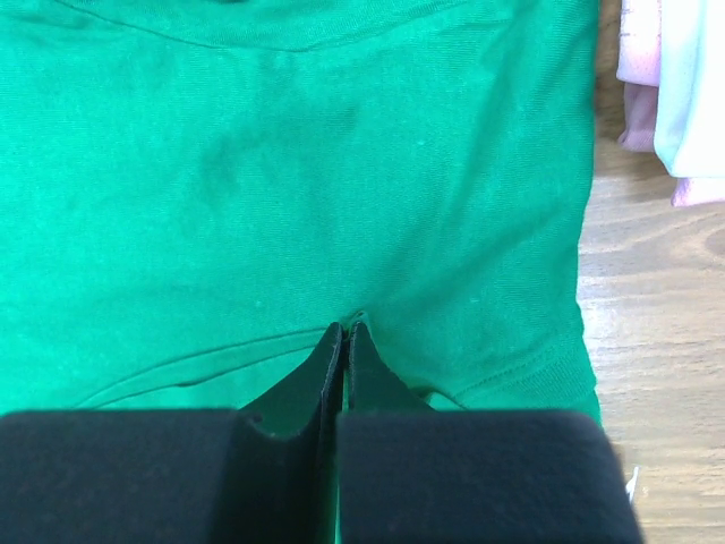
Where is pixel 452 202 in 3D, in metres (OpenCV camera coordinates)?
(0.032, -0.027, 0.164)

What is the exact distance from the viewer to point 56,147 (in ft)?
0.56

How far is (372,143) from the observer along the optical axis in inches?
6.44

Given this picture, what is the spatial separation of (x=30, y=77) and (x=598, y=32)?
207 mm

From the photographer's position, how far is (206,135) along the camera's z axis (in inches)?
6.56

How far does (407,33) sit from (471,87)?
0.096 feet

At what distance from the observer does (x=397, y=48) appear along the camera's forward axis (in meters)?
0.16

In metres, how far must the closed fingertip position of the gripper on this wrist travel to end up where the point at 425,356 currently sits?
0.04

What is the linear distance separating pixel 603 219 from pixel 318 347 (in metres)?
0.12

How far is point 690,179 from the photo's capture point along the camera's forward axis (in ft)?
0.43

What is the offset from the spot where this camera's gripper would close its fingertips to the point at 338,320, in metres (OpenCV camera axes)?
(-0.005, -0.001, 0.029)

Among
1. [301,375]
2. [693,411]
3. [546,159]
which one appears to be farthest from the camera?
[693,411]

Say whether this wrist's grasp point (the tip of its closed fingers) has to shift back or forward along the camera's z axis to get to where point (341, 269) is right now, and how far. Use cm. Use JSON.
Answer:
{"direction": "forward", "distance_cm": 2.5}

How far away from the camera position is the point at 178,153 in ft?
0.56

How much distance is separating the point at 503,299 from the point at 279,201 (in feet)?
0.30

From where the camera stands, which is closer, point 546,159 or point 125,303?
point 546,159

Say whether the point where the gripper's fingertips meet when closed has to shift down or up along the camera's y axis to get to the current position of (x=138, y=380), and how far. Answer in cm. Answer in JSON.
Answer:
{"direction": "down", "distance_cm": 2.6}

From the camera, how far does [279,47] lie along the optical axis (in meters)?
0.16

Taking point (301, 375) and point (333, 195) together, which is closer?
point (301, 375)

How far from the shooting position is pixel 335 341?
126mm

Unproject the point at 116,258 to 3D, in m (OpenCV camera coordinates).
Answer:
(-0.102, -0.006, 0.180)

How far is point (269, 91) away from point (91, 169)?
0.256 ft

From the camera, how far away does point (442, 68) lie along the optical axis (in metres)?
0.16

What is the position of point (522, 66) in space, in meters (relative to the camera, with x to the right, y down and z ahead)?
(0.053, -0.071, 0.150)

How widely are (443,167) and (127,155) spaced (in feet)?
0.40

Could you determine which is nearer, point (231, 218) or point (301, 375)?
point (301, 375)

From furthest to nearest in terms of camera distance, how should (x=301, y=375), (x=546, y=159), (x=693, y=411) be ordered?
1. (x=693, y=411)
2. (x=546, y=159)
3. (x=301, y=375)
